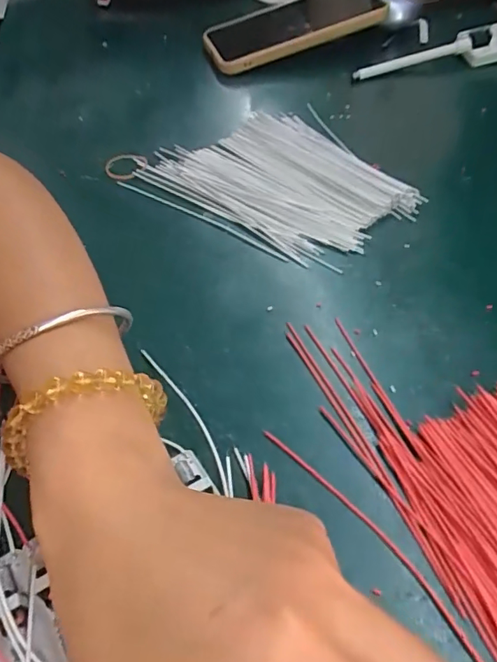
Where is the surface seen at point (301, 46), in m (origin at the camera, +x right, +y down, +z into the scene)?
(0.044, -0.236, 0.414)

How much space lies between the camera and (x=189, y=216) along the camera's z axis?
33.5 centimetres

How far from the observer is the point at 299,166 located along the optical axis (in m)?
0.353

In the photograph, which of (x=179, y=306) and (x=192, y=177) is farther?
(x=192, y=177)

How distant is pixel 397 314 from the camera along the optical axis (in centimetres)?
26.3

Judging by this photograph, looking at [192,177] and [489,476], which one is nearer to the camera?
[489,476]

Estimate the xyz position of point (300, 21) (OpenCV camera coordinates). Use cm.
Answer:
(4.6, -27.5, 44.4)

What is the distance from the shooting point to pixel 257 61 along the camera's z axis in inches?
16.61

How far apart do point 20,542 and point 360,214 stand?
0.249 m

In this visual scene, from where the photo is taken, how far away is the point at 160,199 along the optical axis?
1.132ft

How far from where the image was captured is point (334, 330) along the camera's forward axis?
0.261 m

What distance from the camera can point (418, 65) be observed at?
41.1cm

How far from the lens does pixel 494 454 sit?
0.207 meters

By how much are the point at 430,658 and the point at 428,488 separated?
81mm

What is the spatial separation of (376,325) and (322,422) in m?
0.065

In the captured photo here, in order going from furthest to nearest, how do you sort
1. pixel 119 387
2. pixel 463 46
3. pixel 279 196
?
pixel 463 46, pixel 279 196, pixel 119 387

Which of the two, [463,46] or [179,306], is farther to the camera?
[463,46]

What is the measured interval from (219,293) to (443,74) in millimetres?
298

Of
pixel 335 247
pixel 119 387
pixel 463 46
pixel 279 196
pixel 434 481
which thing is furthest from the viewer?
pixel 463 46

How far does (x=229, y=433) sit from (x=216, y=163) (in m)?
0.218

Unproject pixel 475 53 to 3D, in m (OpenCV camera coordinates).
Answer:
(0.182, -0.223, 0.401)

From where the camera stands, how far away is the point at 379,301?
0.268 meters

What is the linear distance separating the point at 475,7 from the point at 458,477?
0.438 m
